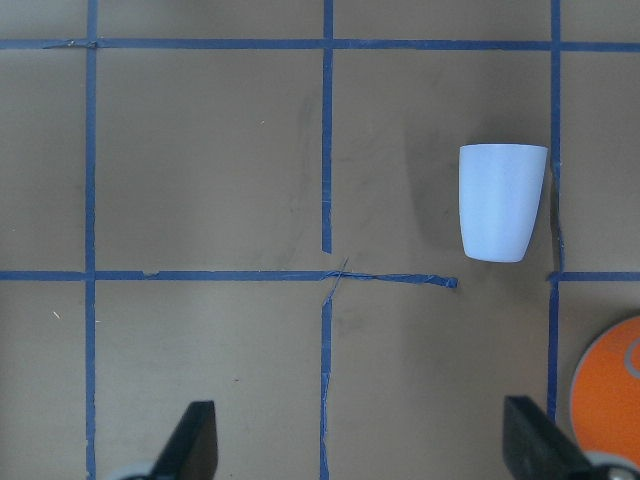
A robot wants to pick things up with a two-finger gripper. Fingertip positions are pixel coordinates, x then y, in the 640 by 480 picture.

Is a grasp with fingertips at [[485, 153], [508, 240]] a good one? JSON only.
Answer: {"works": false, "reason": "too_narrow"}

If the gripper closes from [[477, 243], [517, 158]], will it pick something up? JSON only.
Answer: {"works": false, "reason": "too_narrow"}

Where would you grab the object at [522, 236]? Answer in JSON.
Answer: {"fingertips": [[451, 202], [543, 207]]}

